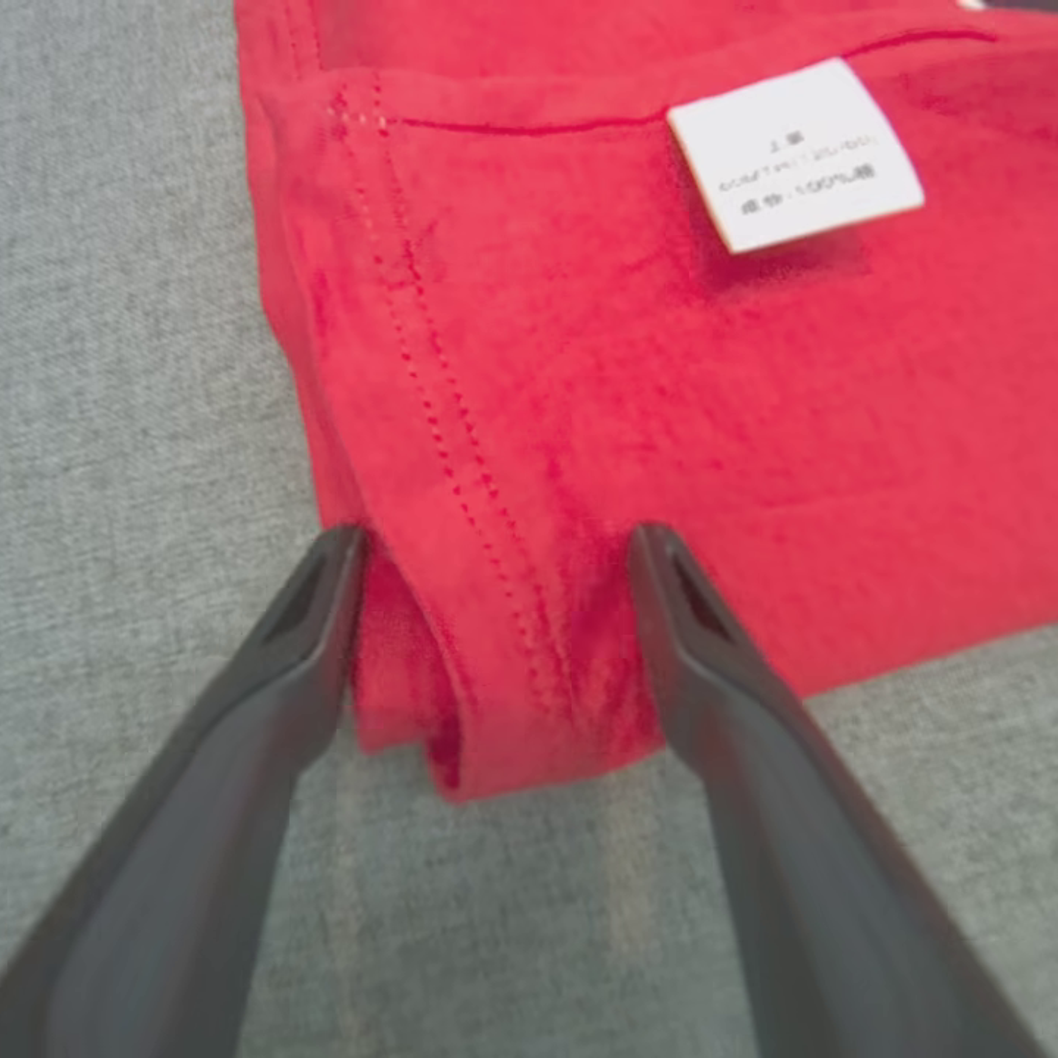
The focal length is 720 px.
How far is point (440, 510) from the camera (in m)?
0.100
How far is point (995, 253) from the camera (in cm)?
11.3
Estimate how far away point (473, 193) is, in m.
0.113
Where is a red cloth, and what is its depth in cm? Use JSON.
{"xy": [970, 413], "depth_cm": 10.8}
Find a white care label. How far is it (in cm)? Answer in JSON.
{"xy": [788, 141], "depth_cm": 10.3}
